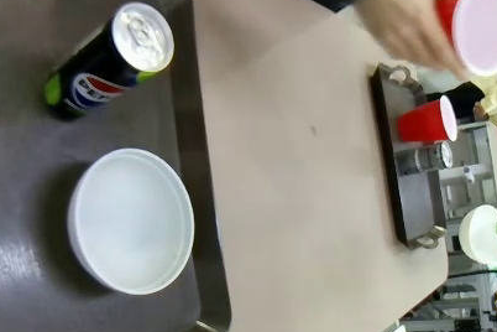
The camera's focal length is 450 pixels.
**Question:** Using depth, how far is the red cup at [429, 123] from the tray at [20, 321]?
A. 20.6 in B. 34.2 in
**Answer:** B. 34.2 in

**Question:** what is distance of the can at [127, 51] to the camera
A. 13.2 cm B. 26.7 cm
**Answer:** B. 26.7 cm

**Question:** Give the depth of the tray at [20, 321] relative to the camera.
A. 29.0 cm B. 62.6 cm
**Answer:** A. 29.0 cm

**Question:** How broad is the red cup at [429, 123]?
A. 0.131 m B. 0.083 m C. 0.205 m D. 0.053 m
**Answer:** B. 0.083 m

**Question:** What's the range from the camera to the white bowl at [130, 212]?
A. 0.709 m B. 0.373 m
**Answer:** B. 0.373 m

